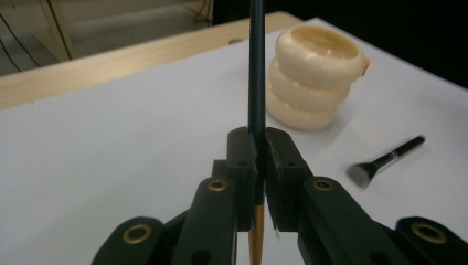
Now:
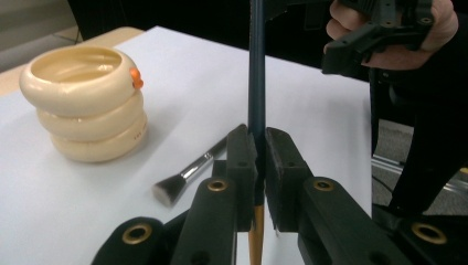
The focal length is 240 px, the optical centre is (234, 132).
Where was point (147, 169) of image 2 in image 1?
[335, 149]
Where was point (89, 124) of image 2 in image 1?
[319, 96]
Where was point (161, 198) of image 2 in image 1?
[360, 178]
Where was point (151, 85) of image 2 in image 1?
hidden
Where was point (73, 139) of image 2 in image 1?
[294, 104]
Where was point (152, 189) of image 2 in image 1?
[350, 168]
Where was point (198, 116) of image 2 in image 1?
[371, 115]
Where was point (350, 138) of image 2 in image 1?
out of view
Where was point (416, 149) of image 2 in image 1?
out of view
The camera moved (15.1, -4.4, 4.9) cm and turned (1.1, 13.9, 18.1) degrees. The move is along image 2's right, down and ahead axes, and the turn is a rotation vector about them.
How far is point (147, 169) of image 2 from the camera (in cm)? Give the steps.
Match in image 1: (335, 149)
Lens distortion: small
Corrected for the turn = (335, 149) rotated by (-1.1, -13.9, -18.1) degrees = (274, 131)
Disparity in x = 274 - 147 = 127 px
Pixels from centre = 274 - 234 = 40 px
Depth = (focal length × move right - pixels from centre × move ahead) / disparity = (240 × 15.1 - 40 × 4.9) / 127 = (3624 - 196) / 127 = 3428 / 127 = 27.0 cm
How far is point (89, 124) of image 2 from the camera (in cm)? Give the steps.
Match in image 1: (319, 96)
Lens distortion: small
Corrected for the turn = (319, 96) rotated by (-1.1, -13.9, -18.1) degrees = (245, 88)
Disparity in x = 245 - 89 = 156 px
Pixels from centre = 245 - 234 = 11 px
Depth = (focal length × move right - pixels from centre × move ahead) / disparity = (240 × 15.1 - 11 × 4.9) / 156 = (3624 - 53.9) / 156 = 3570.1 / 156 = 22.9 cm
